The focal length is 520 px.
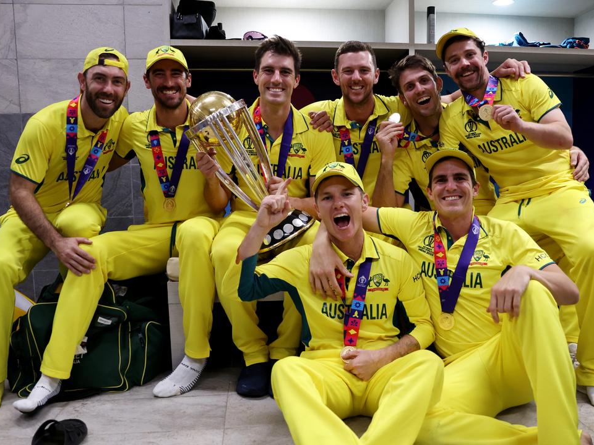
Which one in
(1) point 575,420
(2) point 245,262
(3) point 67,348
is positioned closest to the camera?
(1) point 575,420

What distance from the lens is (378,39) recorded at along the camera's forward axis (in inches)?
174

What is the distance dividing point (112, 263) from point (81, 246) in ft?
0.69

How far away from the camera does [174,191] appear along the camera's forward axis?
9.42 feet

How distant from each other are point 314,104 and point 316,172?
521mm

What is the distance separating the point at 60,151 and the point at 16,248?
553 millimetres

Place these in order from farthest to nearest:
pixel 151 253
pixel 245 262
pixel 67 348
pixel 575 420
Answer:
pixel 151 253 > pixel 67 348 > pixel 245 262 > pixel 575 420

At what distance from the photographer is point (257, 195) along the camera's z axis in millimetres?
2441

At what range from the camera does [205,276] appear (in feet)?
8.45

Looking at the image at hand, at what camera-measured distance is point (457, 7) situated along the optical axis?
4280 millimetres

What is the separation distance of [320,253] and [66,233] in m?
1.41

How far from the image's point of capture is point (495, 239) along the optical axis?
2.14m

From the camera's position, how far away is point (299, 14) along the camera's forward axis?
4.36m

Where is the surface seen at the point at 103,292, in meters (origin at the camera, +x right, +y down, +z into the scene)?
(-0.99, 0.36, 2.67)

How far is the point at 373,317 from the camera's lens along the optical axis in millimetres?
2121

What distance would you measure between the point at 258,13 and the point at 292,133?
78.4 inches

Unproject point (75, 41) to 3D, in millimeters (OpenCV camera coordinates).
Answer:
(-1564, -1285, 3705)

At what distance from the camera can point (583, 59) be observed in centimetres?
402

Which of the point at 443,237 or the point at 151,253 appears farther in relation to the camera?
the point at 151,253

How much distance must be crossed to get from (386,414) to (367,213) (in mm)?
1035

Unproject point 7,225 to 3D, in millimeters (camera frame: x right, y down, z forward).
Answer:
(-1512, 18, 2741)

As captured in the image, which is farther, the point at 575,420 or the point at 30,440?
the point at 30,440

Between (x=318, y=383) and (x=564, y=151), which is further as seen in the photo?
(x=564, y=151)
